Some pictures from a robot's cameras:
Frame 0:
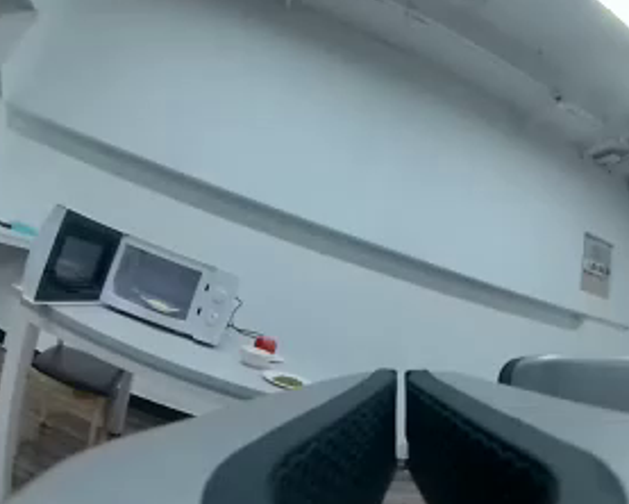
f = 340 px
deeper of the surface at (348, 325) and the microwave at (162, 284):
surface at (348, 325)
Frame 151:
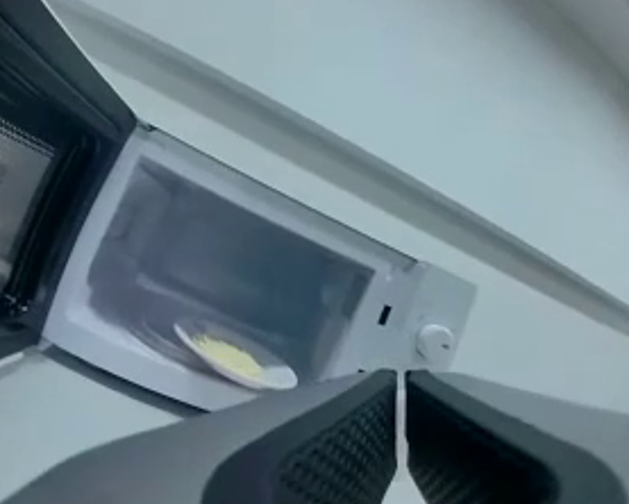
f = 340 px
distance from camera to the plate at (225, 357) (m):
0.4
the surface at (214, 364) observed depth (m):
0.4
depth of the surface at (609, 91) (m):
1.6
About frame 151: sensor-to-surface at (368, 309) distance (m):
0.4
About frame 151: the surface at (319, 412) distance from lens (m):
0.1
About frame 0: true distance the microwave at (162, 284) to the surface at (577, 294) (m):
3.0
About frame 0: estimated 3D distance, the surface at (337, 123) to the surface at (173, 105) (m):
1.1
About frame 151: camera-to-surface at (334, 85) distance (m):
1.3
